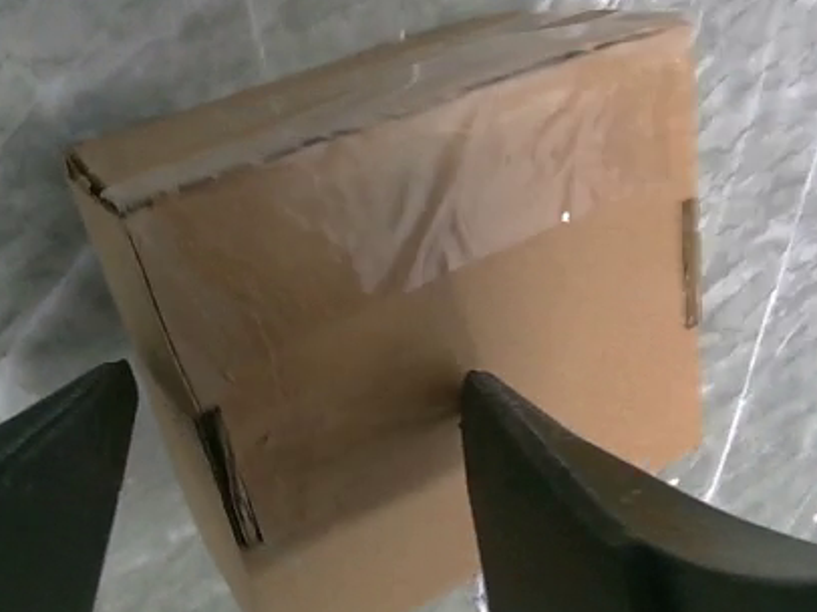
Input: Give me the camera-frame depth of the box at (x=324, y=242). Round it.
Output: 13 cm from the camera.
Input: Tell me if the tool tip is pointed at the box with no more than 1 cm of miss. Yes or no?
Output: no
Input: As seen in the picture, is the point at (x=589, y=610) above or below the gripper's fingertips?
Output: In the picture, the point at (x=589, y=610) is below the gripper's fingertips.
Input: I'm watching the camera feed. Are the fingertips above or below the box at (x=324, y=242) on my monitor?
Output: In the picture, the fingertips are below the box at (x=324, y=242).
